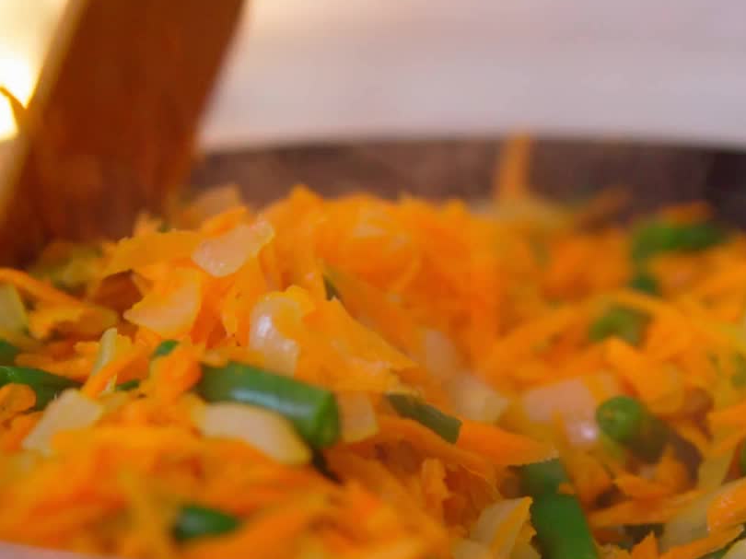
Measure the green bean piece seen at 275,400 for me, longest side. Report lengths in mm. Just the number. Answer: 27
